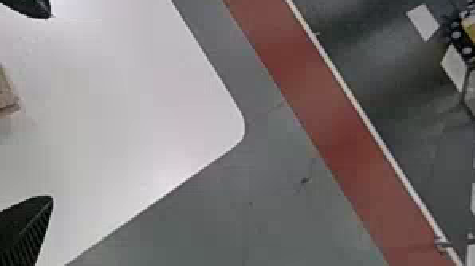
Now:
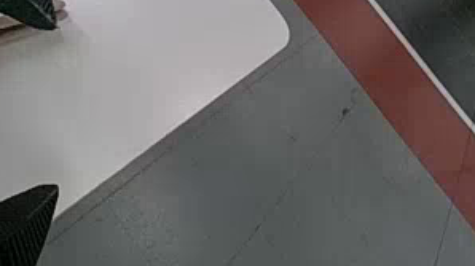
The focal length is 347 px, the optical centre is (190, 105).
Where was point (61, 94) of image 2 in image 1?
[0, 191]
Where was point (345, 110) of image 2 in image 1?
[303, 180]
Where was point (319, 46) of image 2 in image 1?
[285, 114]
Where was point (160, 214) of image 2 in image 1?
out of view
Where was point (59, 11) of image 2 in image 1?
[13, 105]
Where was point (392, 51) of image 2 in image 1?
[352, 125]
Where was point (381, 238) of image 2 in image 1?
out of view
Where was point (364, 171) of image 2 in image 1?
[317, 243]
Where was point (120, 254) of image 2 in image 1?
out of view
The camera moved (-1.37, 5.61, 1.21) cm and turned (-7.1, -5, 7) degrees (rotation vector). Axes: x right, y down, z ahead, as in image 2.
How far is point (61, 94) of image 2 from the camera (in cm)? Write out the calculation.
Match in image 1: (0, 191)
Lens distortion: small
Without the rotation = (0, 191) rotated by (7.1, 5, -7) degrees = (50, 163)
Parallax in y = 163 - 94 = 69 px
Pixels from centre = 163 - 105 = 58 px
Depth = (focal length · move down - pixels from centre · move ahead) / parallax = (347 · 5.61 - 58 · 1.21) / 69 = (1946.67 - 70.18) / 69 = 1876.49 / 69 = 27.2 cm
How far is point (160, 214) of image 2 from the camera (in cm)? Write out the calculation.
Match in image 1: out of view, so can't triangulate
Depth ≈ 110.8 cm
